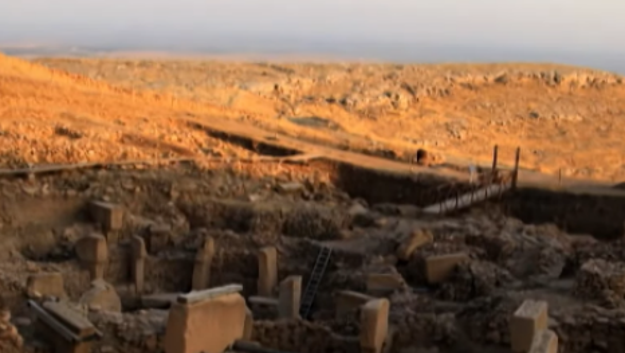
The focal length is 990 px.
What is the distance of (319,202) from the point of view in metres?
19.8

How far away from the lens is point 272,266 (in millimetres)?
15539

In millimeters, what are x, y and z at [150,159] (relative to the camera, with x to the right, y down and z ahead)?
(-3334, -352, 20874)

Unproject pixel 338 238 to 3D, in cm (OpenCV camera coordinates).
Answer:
(46, 108, 1744)

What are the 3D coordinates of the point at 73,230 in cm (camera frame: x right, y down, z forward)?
(-399, 90, 1687)

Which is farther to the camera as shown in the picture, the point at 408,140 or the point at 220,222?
the point at 408,140

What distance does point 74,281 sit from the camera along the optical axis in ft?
47.2

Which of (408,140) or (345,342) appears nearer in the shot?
(345,342)

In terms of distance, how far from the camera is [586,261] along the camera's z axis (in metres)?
13.3

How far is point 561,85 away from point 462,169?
829 inches

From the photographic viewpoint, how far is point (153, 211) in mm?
18300

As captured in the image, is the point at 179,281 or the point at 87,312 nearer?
the point at 87,312

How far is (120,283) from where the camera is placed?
15.8 metres

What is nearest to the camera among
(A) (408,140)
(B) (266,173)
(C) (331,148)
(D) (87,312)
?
(D) (87,312)

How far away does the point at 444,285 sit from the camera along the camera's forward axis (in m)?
13.9

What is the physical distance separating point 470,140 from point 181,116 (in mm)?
12031

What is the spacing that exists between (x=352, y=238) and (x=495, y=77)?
29250mm

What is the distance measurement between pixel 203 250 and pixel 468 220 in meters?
4.95

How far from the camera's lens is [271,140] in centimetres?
2602

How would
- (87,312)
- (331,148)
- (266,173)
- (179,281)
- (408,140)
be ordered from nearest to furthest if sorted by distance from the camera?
(87,312) → (179,281) → (266,173) → (331,148) → (408,140)

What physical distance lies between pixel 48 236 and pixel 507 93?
29.8 m

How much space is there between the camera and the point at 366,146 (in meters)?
27.9

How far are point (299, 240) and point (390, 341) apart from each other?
569 cm
